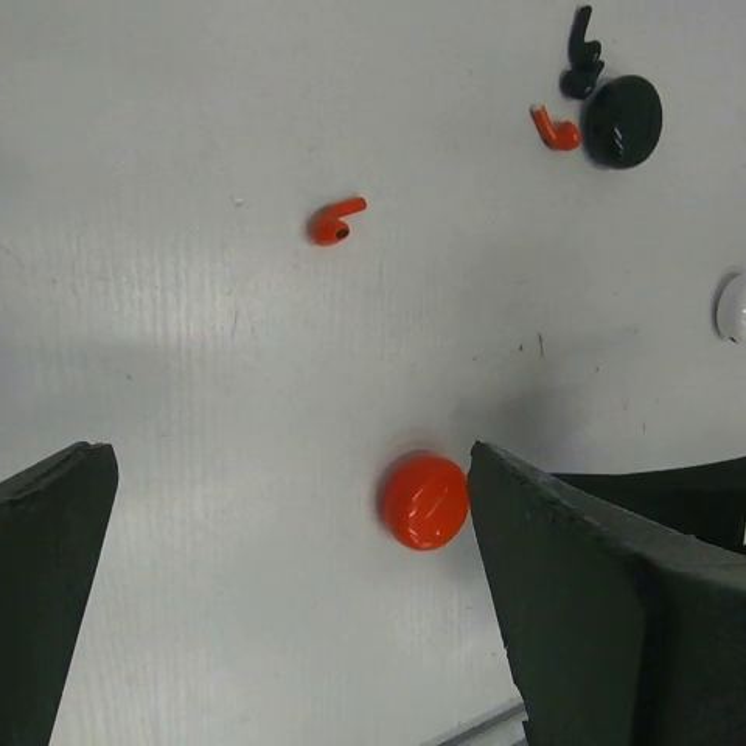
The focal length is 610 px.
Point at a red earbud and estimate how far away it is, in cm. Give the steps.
Location: (560, 135)
Endpoints: (534, 120), (579, 145)
Size in the image = sqrt((579 - 534)^2 + (145 - 120)^2) = 51 px
Physical size ≈ 2.8 cm
Depth = focal length * physical size / size in the image = 610 * 2.8 / 51 = 33.5 cm
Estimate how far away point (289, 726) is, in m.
0.307
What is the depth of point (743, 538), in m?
0.298
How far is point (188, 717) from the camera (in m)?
0.278
